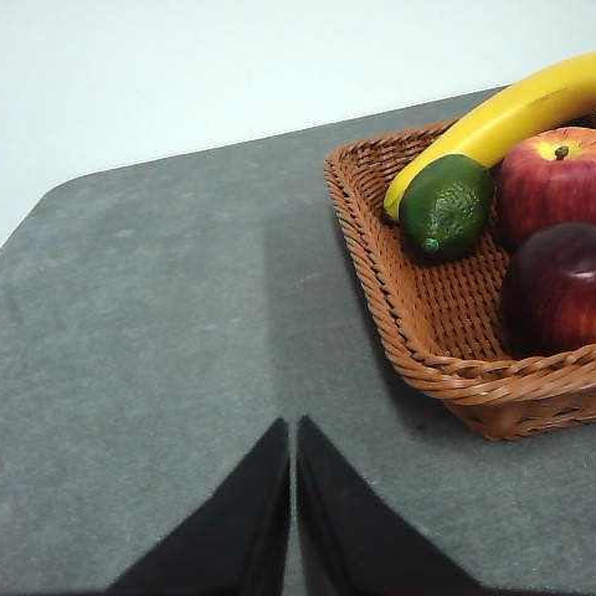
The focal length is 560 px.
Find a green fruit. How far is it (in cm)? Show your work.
Location: (446, 204)
Edge pixels: (407, 187), (484, 225)
Size in the image = sqrt((484 - 407)**2 + (225 - 187)**2) = 86 px
Physical size ~ 5.3 cm
Distance from the camera = focal length * physical size / size in the image = 560 * 5.3 / 86 = 34.5 cm
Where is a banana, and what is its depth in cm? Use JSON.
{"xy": [591, 81], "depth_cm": 36.4}
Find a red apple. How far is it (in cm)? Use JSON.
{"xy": [564, 174], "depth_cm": 30.7}
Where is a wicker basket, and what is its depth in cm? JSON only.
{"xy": [435, 311], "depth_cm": 33.0}
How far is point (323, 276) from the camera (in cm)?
40.2
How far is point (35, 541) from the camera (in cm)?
25.7
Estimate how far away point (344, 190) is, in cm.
36.9
